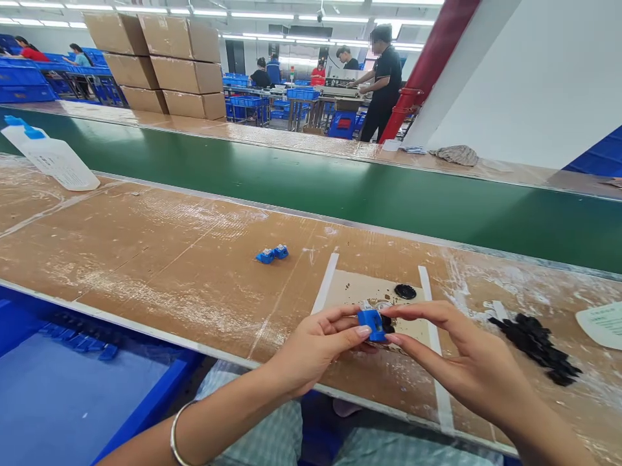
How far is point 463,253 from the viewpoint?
19.98 inches

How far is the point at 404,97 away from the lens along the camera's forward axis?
1596mm

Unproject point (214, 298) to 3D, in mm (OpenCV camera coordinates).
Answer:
(-157, 143, 321)

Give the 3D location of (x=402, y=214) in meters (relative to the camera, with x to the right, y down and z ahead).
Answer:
(0.705, -0.191, 1.701)

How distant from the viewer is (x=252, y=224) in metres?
0.485

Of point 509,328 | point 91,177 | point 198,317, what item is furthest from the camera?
point 91,177

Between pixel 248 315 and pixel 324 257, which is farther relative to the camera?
pixel 324 257

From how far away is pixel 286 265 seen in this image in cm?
39.9

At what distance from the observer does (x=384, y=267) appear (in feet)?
1.416

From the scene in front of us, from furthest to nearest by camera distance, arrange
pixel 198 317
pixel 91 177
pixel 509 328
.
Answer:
pixel 91 177
pixel 509 328
pixel 198 317

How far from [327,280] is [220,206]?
0.373 meters

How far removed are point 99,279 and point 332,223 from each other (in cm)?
48.5

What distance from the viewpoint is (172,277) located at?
34.0 centimetres

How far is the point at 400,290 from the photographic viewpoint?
387mm

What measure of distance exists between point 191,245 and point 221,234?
6.8 cm

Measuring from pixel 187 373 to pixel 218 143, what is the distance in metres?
2.222

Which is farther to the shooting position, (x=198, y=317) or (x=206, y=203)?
(x=206, y=203)

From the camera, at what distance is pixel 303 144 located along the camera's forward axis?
43.10 inches

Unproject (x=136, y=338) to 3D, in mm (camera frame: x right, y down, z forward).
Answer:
(-387, 312, 414)

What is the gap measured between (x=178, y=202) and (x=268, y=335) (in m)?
0.480

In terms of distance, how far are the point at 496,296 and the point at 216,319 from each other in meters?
0.505

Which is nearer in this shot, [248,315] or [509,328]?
[248,315]

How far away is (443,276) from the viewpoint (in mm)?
437
